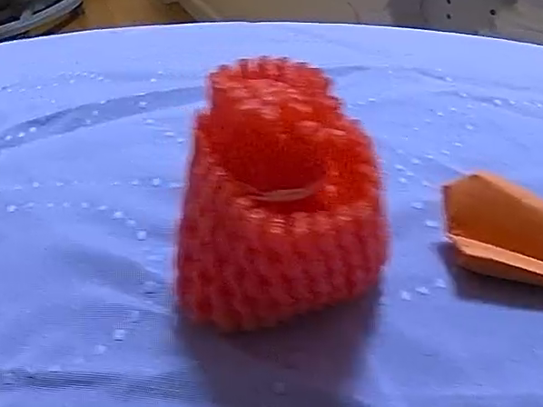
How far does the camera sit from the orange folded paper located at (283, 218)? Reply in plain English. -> From where the picture was taken, the orange folded paper located at (283, 218) is about 12.6 centimetres away.
